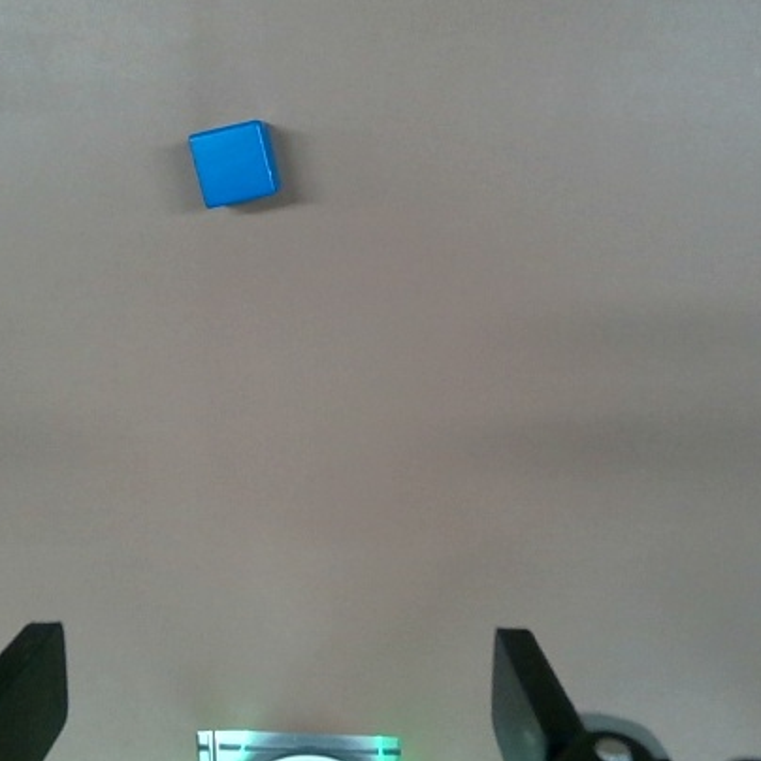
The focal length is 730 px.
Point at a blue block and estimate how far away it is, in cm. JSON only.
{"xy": [232, 155], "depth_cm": 49.0}
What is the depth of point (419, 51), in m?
0.511
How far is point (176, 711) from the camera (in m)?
0.688
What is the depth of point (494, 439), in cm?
59.8
